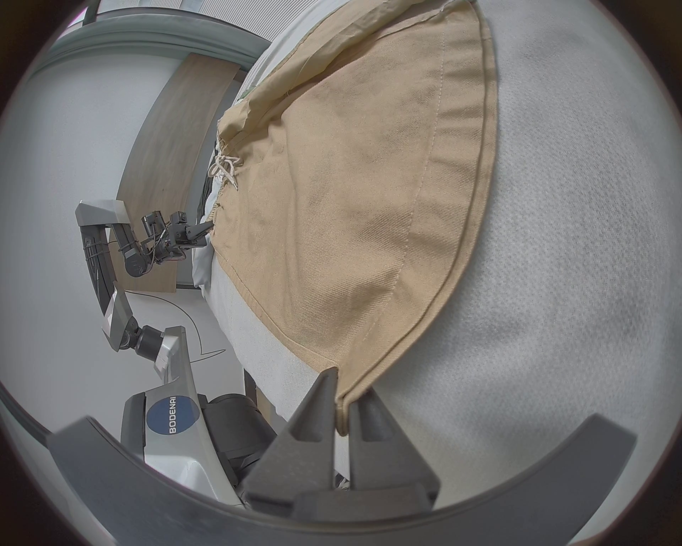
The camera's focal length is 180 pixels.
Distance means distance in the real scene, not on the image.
[INFO] Euclidean distance the spot at pixel column 368, row 304 to the spot at pixel column 294, row 152: 12.1 cm
[INFO] the spot at pixel column 364, row 279 distance from lens: 7.4 cm
[INFO] the spot at pixel column 411, row 170 depth (from camera): 6.4 cm
[INFO] camera-to-spot at pixel column 261, row 358 distance: 17.7 cm
[INFO] camera depth of the spot at pixel column 368, row 304: 7.7 cm
[INFO] the spot at pixel column 294, row 152 depth value: 12.0 cm
[INFO] the spot at pixel column 381, row 288 distance from lens: 7.2 cm
[INFO] the spot at pixel column 352, row 239 distance from viewpoint: 8.1 cm
